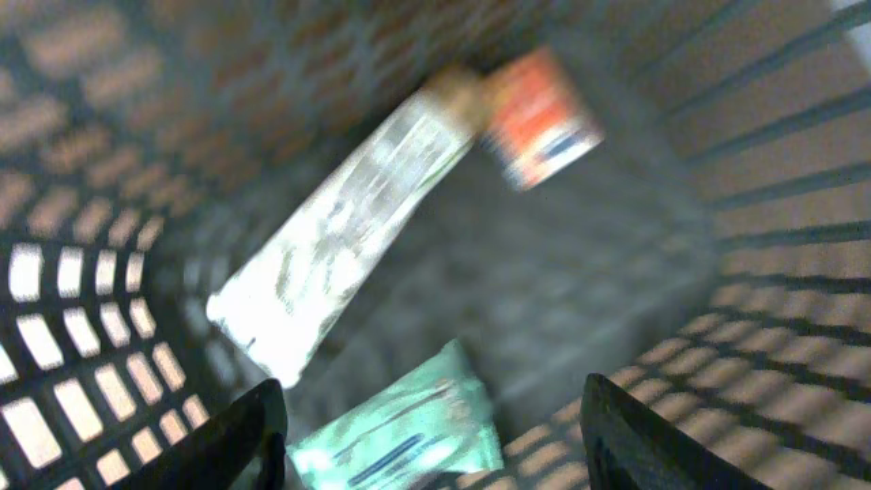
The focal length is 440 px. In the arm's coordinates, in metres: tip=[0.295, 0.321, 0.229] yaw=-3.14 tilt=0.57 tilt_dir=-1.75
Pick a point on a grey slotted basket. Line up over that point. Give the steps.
Grey slotted basket: at (667, 272)
Spot straight below the gripper: (398, 326)
Gap right in the picture ≈ 0.194 m
Gap up in the picture ≈ 0.039 m
Picture right, in the arm's axes = (cos(yaw), sin(yaw)) = (cos(-3.14), sin(-3.14)) = (-1.000, -0.002)
Picture up, in the arm's axes = (-sin(yaw), cos(yaw)) = (0.002, -1.000)
Move = gap right * picture right + gap up * picture up = 0.194 * (-1.000, -0.002) + 0.039 * (0.002, -1.000) = (-0.194, -0.039) m
Goal = tip + move = (0.295, 0.321) + (-0.194, -0.039) = (0.101, 0.282) m
Distance to move = sqrt((-0.194)^2 + (-0.039)^2) = 0.198 m
Lined up before moving (within 0.02 m)? 0.198 >= 0.02, so no
